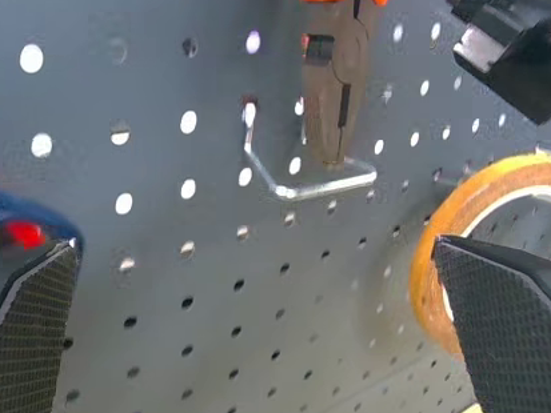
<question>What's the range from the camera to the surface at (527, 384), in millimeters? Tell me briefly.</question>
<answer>Roughly 80 mm from the viewpoint.</answer>
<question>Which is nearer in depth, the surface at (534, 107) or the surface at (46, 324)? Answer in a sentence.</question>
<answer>The surface at (46, 324) is closer.</answer>
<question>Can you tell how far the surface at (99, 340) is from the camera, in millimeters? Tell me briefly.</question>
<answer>Maybe 180 mm.</answer>
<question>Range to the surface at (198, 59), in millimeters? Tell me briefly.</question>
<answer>Roughly 163 mm.</answer>
